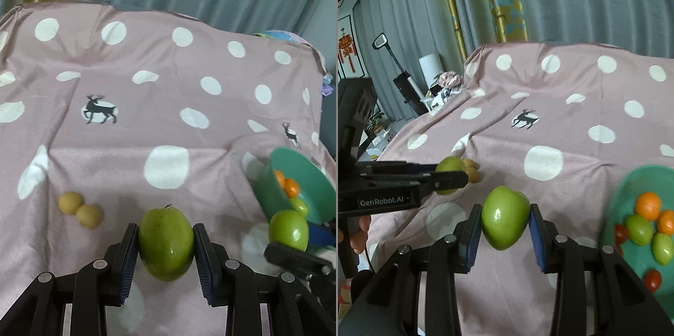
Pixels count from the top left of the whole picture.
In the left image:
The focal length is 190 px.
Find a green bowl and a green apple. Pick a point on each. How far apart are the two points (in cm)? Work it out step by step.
Green bowl: at (319, 193), depth ≈ 30.3 cm
Green apple: at (166, 241), depth ≈ 9.6 cm
Gap in the image plane ≈ 31.9 cm
Depth gap = 30.3 - 9.6 = 20.7 cm
Straight-line distance = sqrt(gap in the image plane^2 + depth gap^2) = sqrt(31.9^2 + 20.7^2) = 38.0 cm
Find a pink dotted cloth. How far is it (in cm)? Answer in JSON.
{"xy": [137, 91], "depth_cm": 39.4}
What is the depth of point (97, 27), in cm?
35.1
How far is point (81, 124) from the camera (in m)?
0.283
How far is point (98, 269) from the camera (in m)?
0.073
